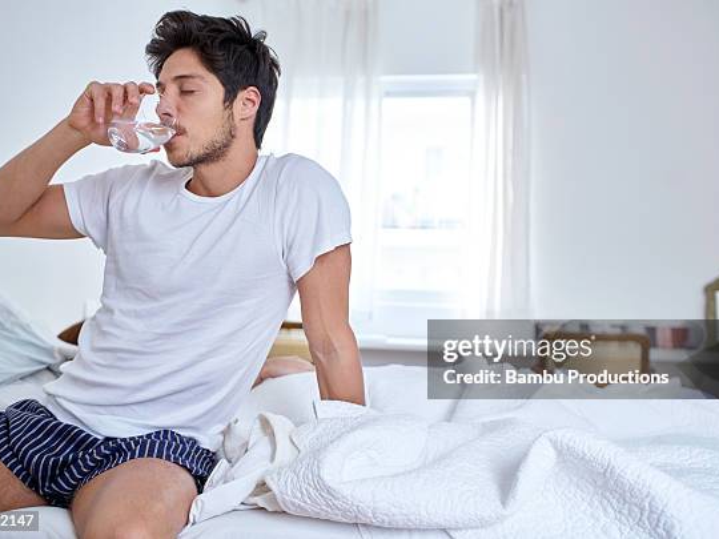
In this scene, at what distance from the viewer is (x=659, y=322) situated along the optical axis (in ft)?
10.9

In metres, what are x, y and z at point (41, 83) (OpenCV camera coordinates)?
(-1.52, -0.89, 3.09)

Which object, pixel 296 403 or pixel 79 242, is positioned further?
pixel 79 242

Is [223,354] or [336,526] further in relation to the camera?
[223,354]

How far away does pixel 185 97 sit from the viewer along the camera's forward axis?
1222 mm

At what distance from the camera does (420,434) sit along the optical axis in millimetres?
927

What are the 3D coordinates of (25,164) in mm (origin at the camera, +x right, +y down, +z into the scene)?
(-607, -191, 1169)

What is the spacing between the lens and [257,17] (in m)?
3.54

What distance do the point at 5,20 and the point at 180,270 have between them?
8.40 feet

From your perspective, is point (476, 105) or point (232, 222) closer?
point (232, 222)

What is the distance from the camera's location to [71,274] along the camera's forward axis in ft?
10.4

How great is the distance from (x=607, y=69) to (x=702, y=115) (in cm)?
53

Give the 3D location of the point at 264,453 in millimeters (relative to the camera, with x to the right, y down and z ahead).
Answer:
(-136, 262, 918)

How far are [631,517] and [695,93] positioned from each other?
10.4ft

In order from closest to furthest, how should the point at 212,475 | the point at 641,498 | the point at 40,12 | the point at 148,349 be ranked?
the point at 641,498 < the point at 212,475 < the point at 148,349 < the point at 40,12

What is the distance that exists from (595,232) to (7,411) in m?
2.93

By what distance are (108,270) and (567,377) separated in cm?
119

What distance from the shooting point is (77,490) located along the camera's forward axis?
965mm

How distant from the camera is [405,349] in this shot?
336 cm

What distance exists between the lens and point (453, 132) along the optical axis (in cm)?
364

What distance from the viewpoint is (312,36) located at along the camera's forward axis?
3488mm

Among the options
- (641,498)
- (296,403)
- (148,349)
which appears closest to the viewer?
(641,498)

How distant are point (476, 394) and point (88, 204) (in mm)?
901
